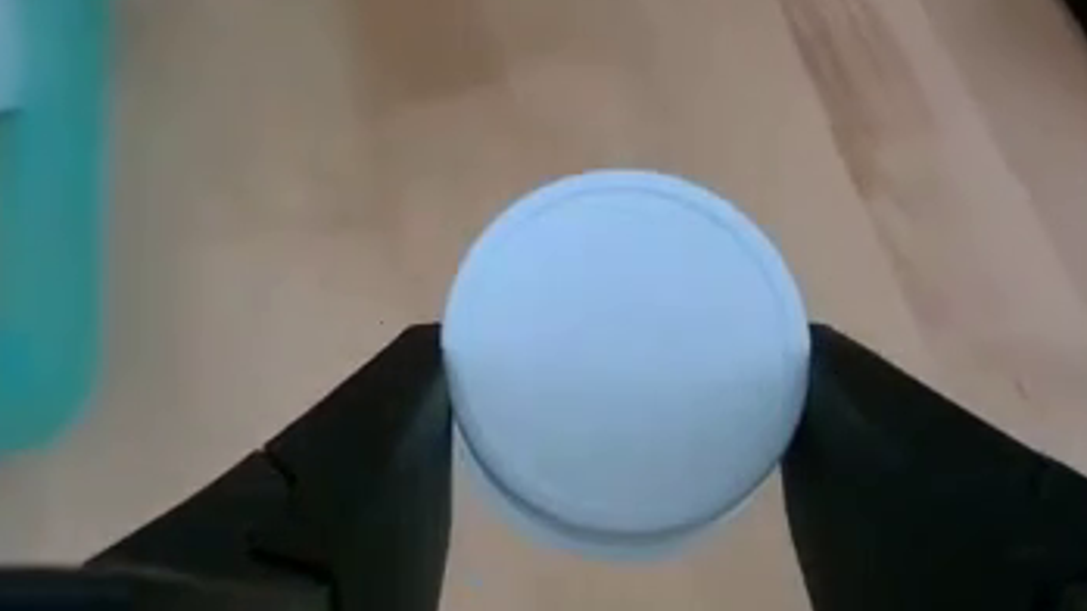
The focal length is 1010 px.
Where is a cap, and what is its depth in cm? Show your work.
Location: (624, 322)
Opposite edges: (626, 173), (626, 553)
Size in the image = 553 - 173 = 380 px
Physical size ≈ 3.7 cm
Depth = focal length * physical size / size in the image = 1010 * 3.7 / 380 = 9.8 cm
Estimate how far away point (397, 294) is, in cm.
28.4
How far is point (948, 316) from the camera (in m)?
0.28
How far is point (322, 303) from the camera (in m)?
0.28
